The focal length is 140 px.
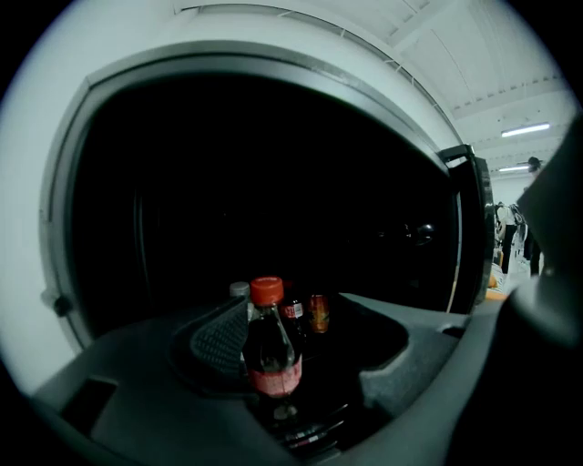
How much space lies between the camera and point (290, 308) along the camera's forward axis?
316mm

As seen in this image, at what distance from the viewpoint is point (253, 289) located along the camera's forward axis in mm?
111

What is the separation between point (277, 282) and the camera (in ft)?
0.367

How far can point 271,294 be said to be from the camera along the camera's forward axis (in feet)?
0.351

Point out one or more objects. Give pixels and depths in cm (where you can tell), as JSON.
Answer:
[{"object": "small can", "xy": [318, 313], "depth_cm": 33.5}, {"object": "grey cap", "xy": [238, 289], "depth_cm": 24.0}, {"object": "drink", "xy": [271, 350]}]
